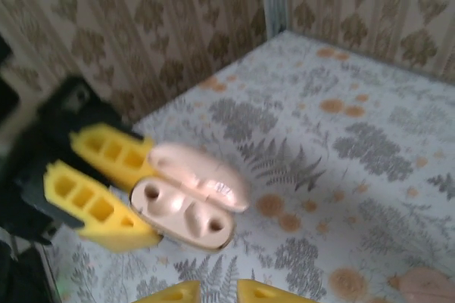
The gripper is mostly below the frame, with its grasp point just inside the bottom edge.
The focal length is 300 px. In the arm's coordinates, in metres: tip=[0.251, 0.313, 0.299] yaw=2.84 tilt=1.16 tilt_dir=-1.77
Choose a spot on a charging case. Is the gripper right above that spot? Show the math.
Charging case: at (186, 211)
Where the gripper would land: below the picture
Gap right in the picture ≈ -0.019 m
Gap up in the picture ≈ 0.048 m
Picture right, in the arm's axes = (cos(yaw), sin(yaw)) = (cos(2.84), sin(2.84)) = (-0.955, 0.297)
Picture up, in the arm's axes = (-sin(yaw), cos(yaw)) = (-0.297, -0.955)
Move = gap right × picture right + gap up × picture up = -0.019 × (-0.955, 0.297) + 0.048 × (-0.297, -0.955) = (0.004, -0.051) m
Goal = tip + move = (0.251, 0.313) + (0.004, -0.051) = (0.255, 0.262) m
Length of the move = √(0.004² + (-0.051)²) = 0.051 m
Lined up (within 0.02 m)? 0.051 ≥ 0.02, so no
